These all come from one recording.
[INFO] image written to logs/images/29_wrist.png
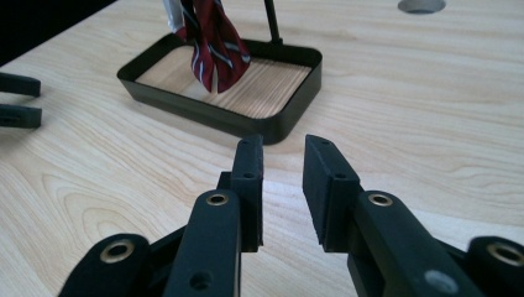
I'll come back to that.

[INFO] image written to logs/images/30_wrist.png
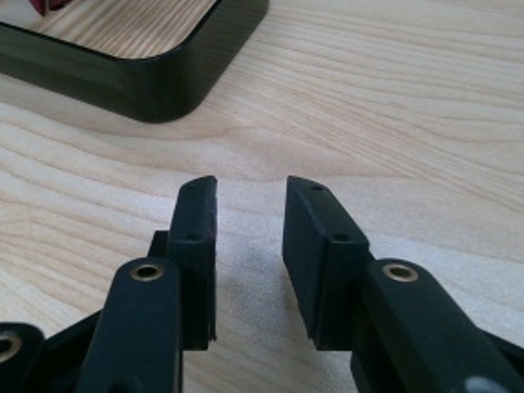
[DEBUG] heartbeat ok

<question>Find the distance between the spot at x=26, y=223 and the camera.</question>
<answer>12.7 cm.</answer>
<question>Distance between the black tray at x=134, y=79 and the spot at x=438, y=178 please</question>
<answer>10.5 cm.</answer>
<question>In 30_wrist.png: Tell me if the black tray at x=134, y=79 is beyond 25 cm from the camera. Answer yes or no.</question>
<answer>No.</answer>
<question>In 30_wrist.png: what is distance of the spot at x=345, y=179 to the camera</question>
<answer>13.5 cm.</answer>
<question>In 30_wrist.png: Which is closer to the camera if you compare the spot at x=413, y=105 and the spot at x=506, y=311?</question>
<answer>The spot at x=506, y=311.</answer>
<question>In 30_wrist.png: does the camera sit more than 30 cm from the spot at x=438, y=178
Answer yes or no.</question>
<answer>No.</answer>
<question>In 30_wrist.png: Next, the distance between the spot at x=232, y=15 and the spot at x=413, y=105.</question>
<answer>7.5 cm.</answer>
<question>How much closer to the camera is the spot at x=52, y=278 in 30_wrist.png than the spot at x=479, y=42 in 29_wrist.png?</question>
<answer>13.3 cm.</answer>
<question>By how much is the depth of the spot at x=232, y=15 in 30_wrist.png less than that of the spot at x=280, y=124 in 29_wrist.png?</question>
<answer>5.0 cm.</answer>
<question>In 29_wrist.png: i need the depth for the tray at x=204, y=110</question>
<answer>22.4 cm.</answer>
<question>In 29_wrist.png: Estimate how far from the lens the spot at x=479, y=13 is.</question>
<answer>27.9 cm.</answer>
